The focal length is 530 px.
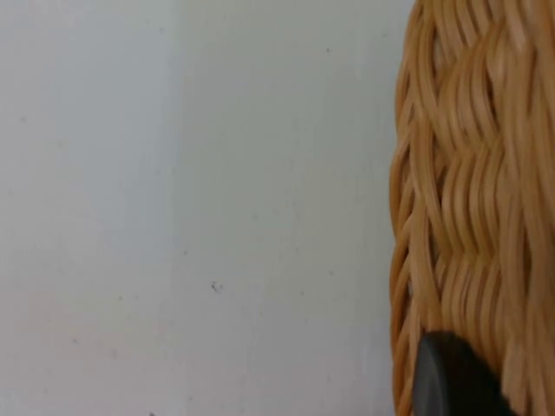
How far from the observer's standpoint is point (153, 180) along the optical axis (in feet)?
0.44

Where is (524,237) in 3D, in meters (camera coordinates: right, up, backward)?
(0.038, -0.003, -0.085)

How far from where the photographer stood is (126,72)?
13.3 cm

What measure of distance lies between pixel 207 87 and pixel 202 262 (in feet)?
0.15

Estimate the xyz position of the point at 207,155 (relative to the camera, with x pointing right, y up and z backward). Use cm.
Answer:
(-1.9, 1.6, -14.0)

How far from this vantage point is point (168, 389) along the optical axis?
135 mm

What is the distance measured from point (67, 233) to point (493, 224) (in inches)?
3.67

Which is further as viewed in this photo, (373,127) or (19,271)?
(373,127)

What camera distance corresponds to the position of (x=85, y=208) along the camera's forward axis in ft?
0.42

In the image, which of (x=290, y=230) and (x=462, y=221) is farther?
(x=290, y=230)

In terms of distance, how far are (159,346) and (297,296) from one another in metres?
0.04

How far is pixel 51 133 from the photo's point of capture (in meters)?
0.12

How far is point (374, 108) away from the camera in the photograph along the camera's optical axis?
0.497ft

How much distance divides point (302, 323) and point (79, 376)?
58 mm

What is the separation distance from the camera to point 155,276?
134mm

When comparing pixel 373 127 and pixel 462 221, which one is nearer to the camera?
pixel 462 221

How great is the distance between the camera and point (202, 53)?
0.14 metres

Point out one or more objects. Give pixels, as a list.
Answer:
- woven wall [473,200]
